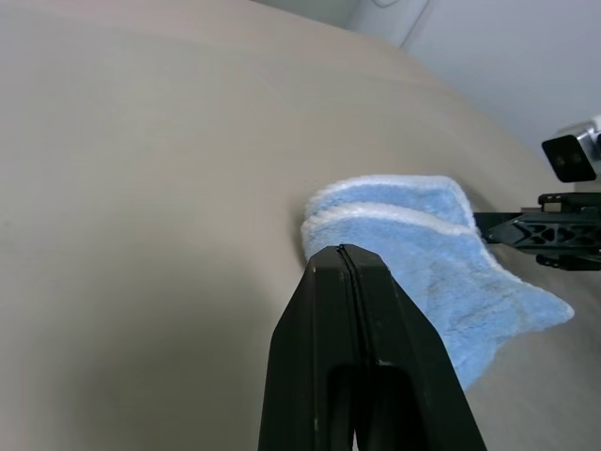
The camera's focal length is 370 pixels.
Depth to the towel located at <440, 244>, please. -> 21.4 centimetres.
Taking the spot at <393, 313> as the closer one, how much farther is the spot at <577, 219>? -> 18.9 centimetres.
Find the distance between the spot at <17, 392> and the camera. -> 11.2 centimetres.
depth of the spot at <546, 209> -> 27.4 centimetres.
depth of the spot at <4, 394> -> 11.0 centimetres.
